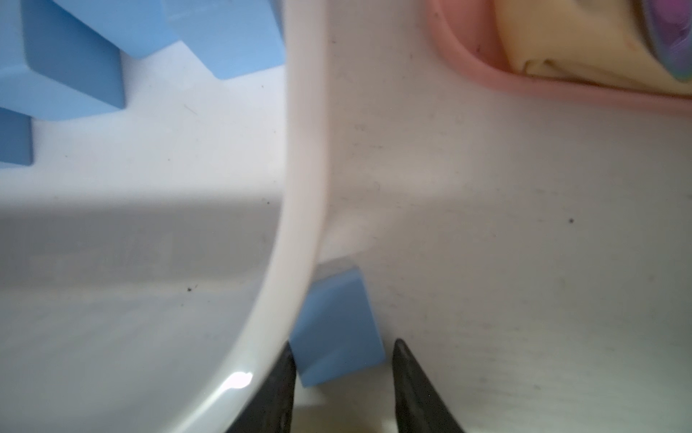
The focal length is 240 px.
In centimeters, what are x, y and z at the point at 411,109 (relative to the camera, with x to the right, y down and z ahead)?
(2.6, -4.0, 9.7)

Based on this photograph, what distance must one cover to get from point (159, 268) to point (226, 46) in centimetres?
8.1

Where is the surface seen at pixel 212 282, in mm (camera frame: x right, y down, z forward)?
(-53, 24, 95)

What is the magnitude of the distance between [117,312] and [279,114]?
9.8 cm

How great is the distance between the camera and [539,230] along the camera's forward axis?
97mm

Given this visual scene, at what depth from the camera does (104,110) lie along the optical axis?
92mm

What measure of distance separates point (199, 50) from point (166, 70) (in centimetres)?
2.6

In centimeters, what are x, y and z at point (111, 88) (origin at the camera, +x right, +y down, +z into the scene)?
(-8.8, -4.5, 9.0)

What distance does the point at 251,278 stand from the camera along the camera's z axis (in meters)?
0.095

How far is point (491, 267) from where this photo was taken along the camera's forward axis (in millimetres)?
98

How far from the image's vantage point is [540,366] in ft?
0.322

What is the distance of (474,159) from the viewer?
97mm

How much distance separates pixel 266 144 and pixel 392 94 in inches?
2.09

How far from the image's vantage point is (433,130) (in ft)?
0.318

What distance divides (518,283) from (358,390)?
75 millimetres

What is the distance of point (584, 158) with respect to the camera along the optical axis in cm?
9.6

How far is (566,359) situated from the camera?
9.8cm

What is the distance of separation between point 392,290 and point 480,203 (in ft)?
0.156
